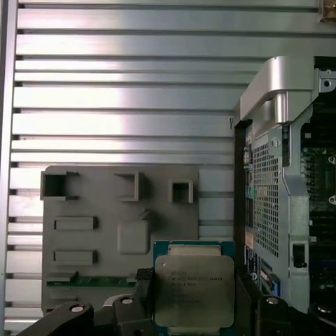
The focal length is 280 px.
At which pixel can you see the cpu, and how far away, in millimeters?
(192, 286), 147 millimeters

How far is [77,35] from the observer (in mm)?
419

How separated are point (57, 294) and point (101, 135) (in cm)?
23.2

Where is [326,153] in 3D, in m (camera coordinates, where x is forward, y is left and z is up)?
(0.373, -0.218, 0.020)

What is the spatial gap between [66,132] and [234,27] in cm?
29.4

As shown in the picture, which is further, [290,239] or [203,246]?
[290,239]

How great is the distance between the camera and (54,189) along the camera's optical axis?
1.257 feet

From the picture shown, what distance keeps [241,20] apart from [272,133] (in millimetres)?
253

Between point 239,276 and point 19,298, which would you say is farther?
point 19,298

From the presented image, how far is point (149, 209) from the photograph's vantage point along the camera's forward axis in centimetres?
39.1

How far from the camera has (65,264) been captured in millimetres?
381

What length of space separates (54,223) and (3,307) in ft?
0.481

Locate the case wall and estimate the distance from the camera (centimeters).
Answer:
(280, 92), 23.5 centimeters

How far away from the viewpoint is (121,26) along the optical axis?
1.368 feet

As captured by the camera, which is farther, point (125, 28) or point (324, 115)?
point (125, 28)

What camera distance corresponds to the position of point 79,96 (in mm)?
413

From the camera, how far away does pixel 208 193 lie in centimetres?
39.8

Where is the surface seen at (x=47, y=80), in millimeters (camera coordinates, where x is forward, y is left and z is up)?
(417, 178, 130)

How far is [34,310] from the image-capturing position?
39.5 centimetres
